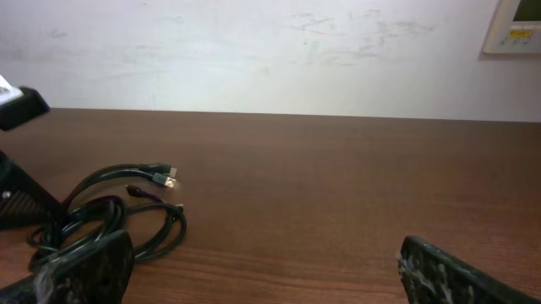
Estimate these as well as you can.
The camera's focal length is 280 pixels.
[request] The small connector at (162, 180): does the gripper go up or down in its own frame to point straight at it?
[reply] Down
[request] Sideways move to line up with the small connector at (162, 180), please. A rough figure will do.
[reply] Left 15 centimetres
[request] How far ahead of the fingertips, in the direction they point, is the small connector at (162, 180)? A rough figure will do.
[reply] 26 centimetres
